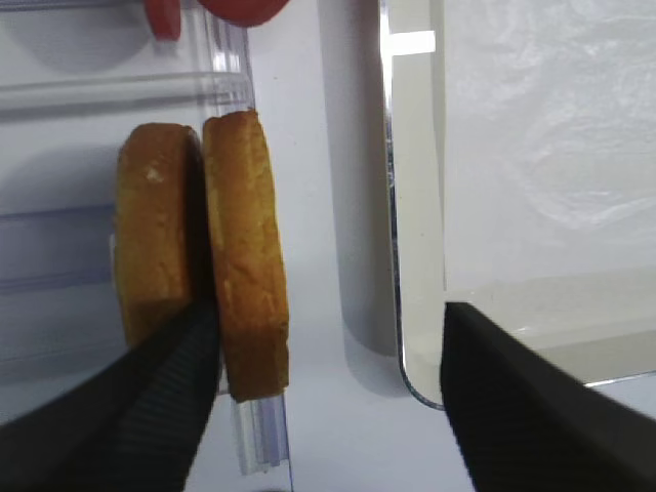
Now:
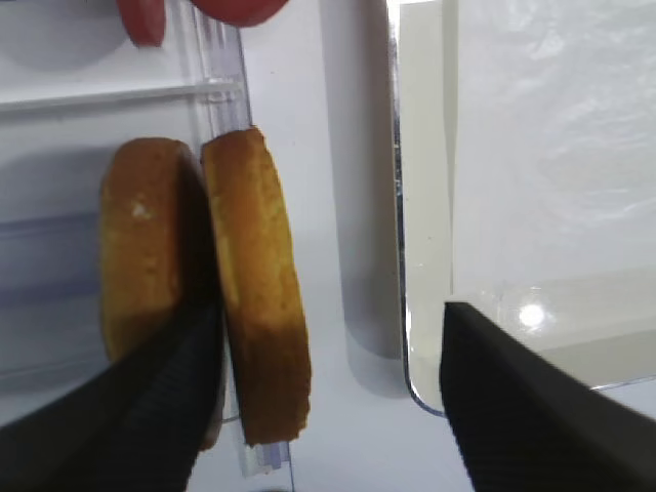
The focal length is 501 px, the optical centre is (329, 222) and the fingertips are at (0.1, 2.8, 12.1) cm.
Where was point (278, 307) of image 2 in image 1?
[259, 250]
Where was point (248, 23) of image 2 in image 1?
[252, 23]
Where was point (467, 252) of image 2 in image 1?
[459, 250]
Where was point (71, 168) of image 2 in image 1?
[88, 166]
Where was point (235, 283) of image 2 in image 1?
[221, 228]
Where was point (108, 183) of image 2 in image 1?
[126, 152]
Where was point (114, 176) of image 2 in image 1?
[131, 147]
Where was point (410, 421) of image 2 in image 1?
[408, 420]
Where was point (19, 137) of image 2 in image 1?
[44, 134]
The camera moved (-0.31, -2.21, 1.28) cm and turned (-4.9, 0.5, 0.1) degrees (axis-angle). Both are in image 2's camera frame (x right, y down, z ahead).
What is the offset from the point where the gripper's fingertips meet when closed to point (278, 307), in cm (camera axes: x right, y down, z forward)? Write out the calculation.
In image 1: (259, 250)
Lens distortion: small
Without the rotation = (259, 250) rotated by (4.9, -0.5, -0.1) degrees = (255, 207)
Parallax in y = 207 - 307 = -100 px
Pixels from centre = 207 - 222 = -15 px
Depth = (focal length * move down - pixels from centre * move ahead) / parallax = (501 * (-2.21) - (-15) * 1.28) / (-100) = (-1107.21 - (-19.2)) / (-100) = -1088.01 / (-100) = 10.9 cm
Right of the camera = (x - centre x) * depth / focal length = (278 - 329) * 10.9 / 501 = -1.1 cm
Down from the camera = (y - centre y) * depth / focal length = (307 - 222) * 10.9 / 501 = 1.8 cm
Offset = (right, down, depth) - fingertips = (-1.1, 1.8, 10.9) - (0.1, 2.8, 12.1) = (-1.2, -1.0, -1.2) cm
Between the fingers? maybe
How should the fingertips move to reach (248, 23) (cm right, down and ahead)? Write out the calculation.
In image 1: (252, 23)
Lens distortion: small
Without the rotation = (252, 23) rotated by (4.9, -0.5, -0.1) degrees = (244, -29)
Parallax in y = -29 - 23 = -52 px
Pixels from centre = -29 - 222 = -251 px
Depth = (focal length * move down - pixels from centre * move ahead) / parallax = (501 * (-2.21) - (-251) * 1.28) / (-52) = (-1107.21 - (-321.28)) / (-52) = -785.93 / (-52) = 15.1 cm
Right of the camera = (x - centre x) * depth / focal length = (248 - 329) * 15.1 / 501 = -2.4 cm
Down from the camera = (y - centre y) * depth / focal length = (23 - 222) * 15.1 / 501 = -6.0 cm
Offset = (right, down, depth) - fingertips = (-2.4, -6.0, 15.1) - (0.1, 2.8, 12.1) = (-2.5, -8.8, 3.0) cm
Between the fingers? no
